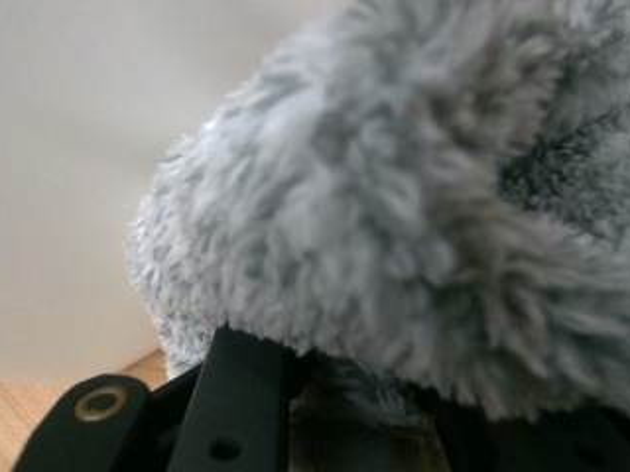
camera to the fluffy grey plush cloth at column 436, row 215 distance pls
Report lengths in inches. Just the number.
Answer:
2.4
Let me know the depth of point column 412, row 449. Report lengths in inches. Just the number.
Answer:
3.0
The fluffy grey plush cloth at column 436, row 215 to point column 440, row 423, how far (inches)? Just the number.
Answer:
1.4
